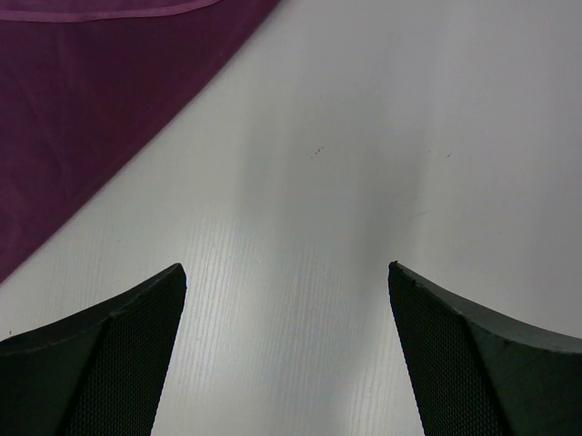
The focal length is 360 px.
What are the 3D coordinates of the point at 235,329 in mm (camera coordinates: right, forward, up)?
(-46, 304, -94)

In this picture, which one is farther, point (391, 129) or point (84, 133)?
point (84, 133)

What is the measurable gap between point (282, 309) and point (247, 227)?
75 mm

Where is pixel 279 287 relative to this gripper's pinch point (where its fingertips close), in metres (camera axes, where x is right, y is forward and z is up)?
(-0.006, 0.150, -0.037)

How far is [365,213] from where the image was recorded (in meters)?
0.29

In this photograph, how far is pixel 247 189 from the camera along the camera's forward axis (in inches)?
12.11

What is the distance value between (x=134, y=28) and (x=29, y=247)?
0.23m

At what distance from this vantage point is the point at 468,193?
0.28m

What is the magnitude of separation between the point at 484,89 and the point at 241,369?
30.2 centimetres

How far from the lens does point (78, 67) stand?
0.34 meters

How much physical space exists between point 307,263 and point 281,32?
20.2 centimetres

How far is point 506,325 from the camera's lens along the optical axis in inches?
3.20

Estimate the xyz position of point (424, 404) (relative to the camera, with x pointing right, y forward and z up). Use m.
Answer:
(0.042, 0.110, -0.058)

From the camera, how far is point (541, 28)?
0.27 metres

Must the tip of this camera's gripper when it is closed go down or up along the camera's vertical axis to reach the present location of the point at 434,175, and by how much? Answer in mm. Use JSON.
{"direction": "up", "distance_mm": 55}

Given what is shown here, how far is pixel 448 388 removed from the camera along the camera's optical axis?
0.09 m

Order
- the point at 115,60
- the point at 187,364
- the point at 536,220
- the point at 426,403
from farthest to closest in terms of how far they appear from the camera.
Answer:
1. the point at 115,60
2. the point at 187,364
3. the point at 536,220
4. the point at 426,403

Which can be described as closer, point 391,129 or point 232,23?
point 391,129

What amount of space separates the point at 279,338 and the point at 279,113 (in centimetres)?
19.1

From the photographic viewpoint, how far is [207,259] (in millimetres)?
311

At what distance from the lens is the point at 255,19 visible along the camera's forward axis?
1.027ft

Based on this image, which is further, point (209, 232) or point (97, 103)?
point (97, 103)

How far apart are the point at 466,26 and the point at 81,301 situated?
0.41 m

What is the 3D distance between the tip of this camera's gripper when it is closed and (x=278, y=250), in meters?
0.15

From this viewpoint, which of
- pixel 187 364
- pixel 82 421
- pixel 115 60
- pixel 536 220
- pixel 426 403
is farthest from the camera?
pixel 115 60

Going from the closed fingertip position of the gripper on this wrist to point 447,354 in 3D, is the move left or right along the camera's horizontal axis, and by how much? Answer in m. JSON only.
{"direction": "right", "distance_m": 0.043}

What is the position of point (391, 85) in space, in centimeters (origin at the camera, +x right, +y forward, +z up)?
(8.4, 29.0, 10.9)
